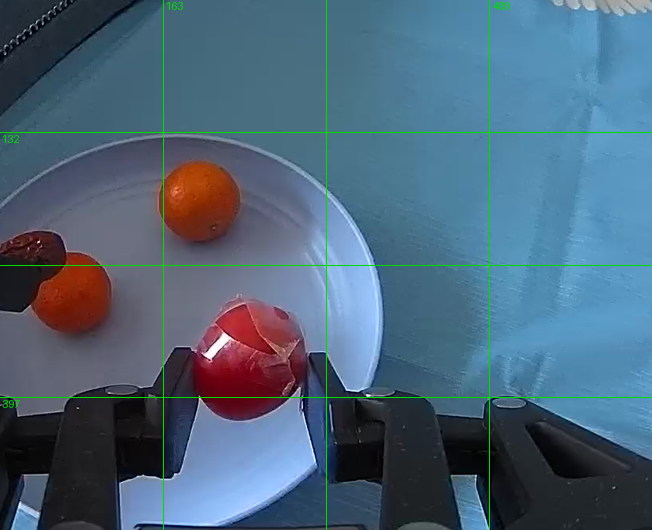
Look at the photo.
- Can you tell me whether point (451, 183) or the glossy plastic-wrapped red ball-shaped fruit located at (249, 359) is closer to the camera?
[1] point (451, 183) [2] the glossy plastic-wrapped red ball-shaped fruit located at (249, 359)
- [2]
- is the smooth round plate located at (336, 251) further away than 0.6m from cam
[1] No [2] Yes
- [1]
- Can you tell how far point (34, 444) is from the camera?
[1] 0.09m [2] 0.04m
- [1]
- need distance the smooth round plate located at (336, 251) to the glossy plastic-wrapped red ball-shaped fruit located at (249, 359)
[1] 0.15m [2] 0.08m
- [1]
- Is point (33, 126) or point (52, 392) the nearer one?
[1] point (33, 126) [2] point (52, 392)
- [2]
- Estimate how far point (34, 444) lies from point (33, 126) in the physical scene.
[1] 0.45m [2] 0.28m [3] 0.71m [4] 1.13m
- [2]
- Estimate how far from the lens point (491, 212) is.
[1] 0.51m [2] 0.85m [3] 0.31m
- [3]
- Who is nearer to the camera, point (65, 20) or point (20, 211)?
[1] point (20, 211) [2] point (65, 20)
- [1]
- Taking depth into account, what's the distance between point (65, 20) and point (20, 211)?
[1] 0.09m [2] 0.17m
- [2]
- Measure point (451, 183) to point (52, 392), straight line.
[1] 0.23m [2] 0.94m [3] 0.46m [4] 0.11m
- [1]
